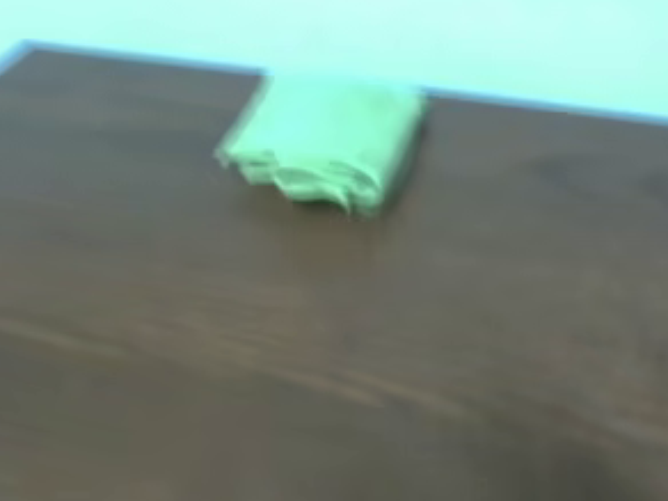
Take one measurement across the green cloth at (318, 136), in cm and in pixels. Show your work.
Actual size ≈ 13.1 cm
Edge pixels: (239, 121), (405, 154)
Size in pixels = √((405 - 239)² + (154 - 121)²) = 169 px
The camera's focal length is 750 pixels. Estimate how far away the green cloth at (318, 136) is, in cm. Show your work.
Depth = focal length · actual size / size in pixels = 750 · 13.1 / 169 = 58.1 cm
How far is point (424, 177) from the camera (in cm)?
57.6
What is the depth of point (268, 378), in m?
0.433
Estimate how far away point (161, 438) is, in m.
0.404
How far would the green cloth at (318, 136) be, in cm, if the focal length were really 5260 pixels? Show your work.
Depth = focal length · actual size / size in pixels = 5260 · 13.1 / 169 = 407.7 cm
